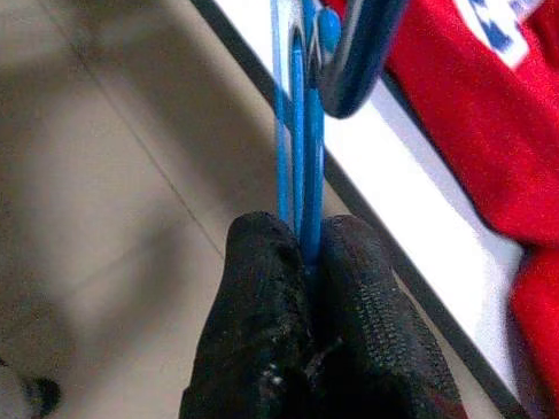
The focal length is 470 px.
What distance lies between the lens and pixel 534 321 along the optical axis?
0.796ft

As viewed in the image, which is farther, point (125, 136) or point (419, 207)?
point (125, 136)

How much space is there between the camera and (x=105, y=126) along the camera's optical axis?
96.8cm

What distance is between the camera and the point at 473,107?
0.800 feet

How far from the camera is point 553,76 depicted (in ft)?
1.086

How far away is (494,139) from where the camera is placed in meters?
0.246

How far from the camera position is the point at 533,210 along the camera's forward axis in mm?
252

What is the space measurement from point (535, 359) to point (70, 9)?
1.126 metres

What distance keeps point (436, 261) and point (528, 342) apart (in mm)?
68

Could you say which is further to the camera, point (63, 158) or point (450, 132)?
point (63, 158)

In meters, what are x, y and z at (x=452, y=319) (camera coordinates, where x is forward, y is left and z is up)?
(0.240, -0.089, -0.057)

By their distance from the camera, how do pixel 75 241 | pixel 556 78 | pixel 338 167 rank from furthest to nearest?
1. pixel 75 241
2. pixel 556 78
3. pixel 338 167

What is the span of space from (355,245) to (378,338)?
20mm

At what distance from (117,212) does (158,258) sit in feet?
0.405

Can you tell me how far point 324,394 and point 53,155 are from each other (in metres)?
0.962

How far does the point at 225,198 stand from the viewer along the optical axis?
3.399 ft

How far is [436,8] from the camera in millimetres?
232

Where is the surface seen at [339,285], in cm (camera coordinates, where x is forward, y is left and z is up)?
(7.1, -0.9, -1.2)

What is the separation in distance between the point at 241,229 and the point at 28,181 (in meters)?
0.920

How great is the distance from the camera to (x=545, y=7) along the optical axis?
33.7 centimetres

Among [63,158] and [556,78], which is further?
[63,158]

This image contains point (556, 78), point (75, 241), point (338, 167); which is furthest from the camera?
point (75, 241)

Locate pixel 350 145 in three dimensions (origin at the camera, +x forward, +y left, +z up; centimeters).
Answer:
(24.3, -3.7, 3.3)
